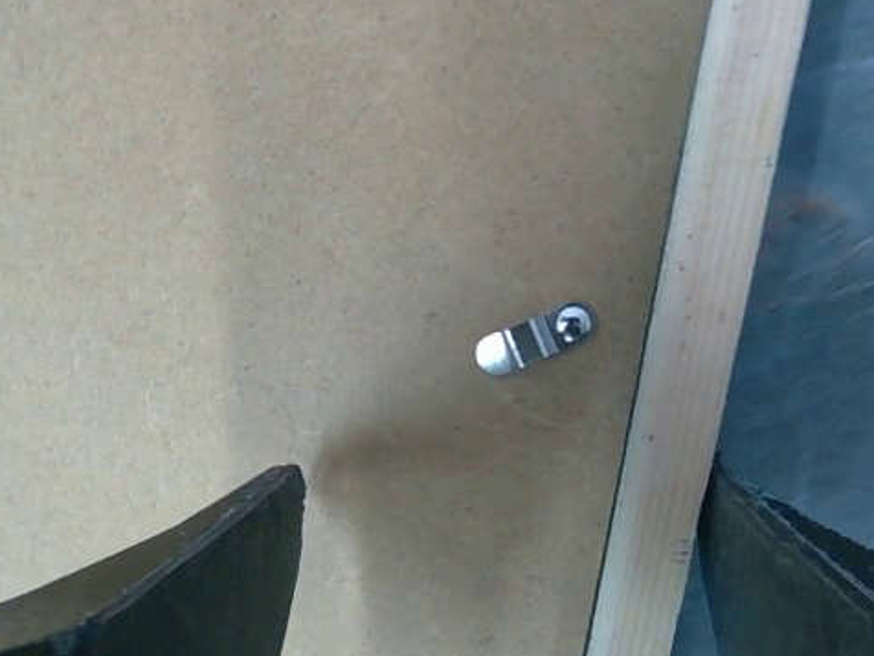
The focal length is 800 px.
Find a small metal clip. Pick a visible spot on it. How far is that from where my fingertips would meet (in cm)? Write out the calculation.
Where the fingertips would meet: pixel (496, 482), depth ≈ 15.0 cm
Small metal clip: pixel (559, 329), depth ≈ 15.1 cm
Ahead = object depth − fingertip depth = 15.1 − 15.0 = 0.1 cm
Right of the fingertips ≈ 1.2 cm
Down from the fingertips ≈ -2.9 cm
Distance = √(ahead² + right² + down²) = √(0.1² + 1.2² + (-2.9)²) = 3.1 cm
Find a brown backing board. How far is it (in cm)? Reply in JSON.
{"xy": [166, 192], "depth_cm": 16.3}
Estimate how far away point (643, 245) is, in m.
0.14
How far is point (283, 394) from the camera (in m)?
0.17
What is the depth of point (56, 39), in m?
0.16
